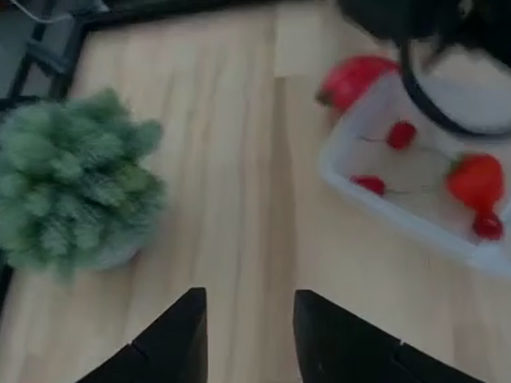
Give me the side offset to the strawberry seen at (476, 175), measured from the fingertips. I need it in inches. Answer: 7.4 inches to the right.
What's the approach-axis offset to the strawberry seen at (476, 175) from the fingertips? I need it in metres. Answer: 0.220 metres.
